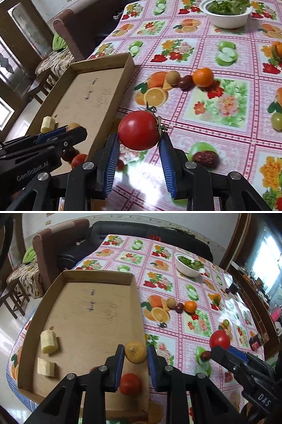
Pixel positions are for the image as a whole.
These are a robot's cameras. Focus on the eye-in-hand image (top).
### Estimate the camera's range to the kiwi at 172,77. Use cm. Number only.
26

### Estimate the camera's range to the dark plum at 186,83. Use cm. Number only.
25

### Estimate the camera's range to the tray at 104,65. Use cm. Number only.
38

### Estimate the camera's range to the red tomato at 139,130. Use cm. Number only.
11

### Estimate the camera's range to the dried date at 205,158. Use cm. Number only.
15

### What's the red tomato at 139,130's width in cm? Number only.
3

